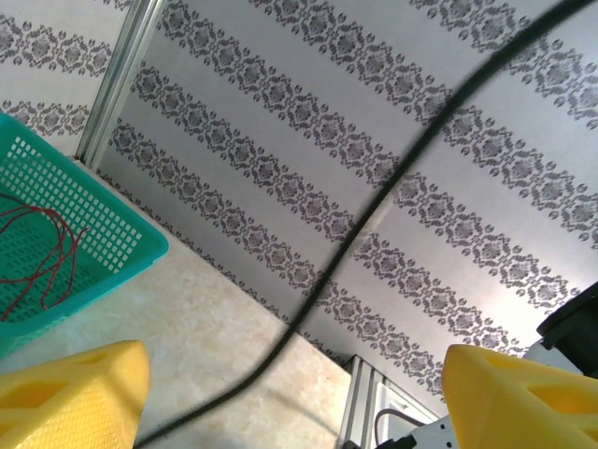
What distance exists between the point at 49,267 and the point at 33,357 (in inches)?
4.65

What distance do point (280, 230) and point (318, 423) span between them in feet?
1.16

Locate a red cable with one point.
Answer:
[61, 253]

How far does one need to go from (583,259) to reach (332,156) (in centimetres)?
45.7

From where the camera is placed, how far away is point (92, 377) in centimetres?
7.1

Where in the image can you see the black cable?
(374, 201)

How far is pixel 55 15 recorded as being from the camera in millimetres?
569

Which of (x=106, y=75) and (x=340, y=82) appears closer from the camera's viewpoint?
(x=340, y=82)

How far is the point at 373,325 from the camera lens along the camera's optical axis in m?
0.75

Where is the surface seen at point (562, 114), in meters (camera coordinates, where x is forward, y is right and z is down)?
(0.557, 0.413, -0.173)

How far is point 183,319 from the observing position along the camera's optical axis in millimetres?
584

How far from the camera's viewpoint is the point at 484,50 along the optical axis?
1.846 ft

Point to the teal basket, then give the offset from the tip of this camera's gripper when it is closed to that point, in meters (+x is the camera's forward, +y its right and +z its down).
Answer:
[131,238], offset (0.450, -0.241, -0.017)

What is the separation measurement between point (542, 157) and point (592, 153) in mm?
67

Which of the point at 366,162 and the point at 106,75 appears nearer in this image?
the point at 366,162

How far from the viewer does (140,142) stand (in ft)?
2.57

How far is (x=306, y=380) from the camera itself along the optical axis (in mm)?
634

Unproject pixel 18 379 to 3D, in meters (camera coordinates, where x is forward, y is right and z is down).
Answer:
(0.071, -0.054, 0.030)

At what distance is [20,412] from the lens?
6.0 centimetres

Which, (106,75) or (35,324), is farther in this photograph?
(106,75)
